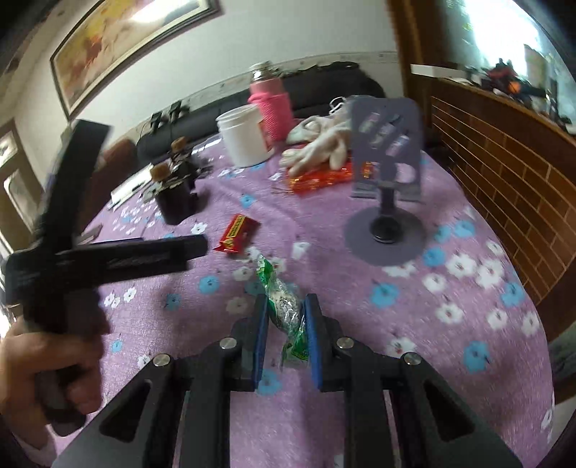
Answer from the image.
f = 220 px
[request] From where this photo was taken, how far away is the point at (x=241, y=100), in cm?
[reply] 119.9 cm
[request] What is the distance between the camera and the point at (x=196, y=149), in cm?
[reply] 40.3 cm
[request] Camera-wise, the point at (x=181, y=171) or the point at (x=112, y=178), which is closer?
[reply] the point at (x=181, y=171)
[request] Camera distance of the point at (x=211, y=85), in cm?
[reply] 126.0 cm
